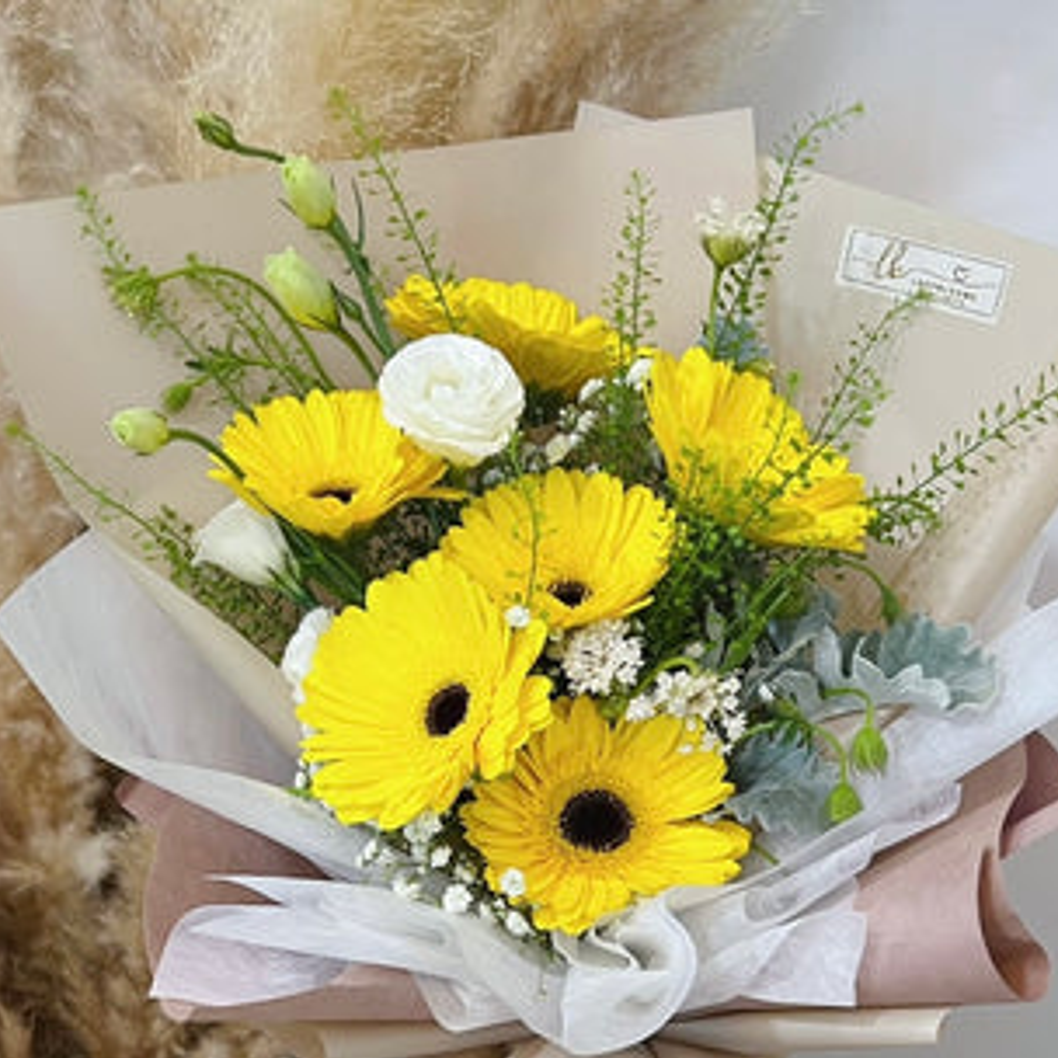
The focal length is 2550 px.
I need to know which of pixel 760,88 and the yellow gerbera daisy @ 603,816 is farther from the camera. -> pixel 760,88
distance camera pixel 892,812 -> 96 cm
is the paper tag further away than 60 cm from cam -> yep
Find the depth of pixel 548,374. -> 99 cm
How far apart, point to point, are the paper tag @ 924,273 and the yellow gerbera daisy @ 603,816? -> 27 cm
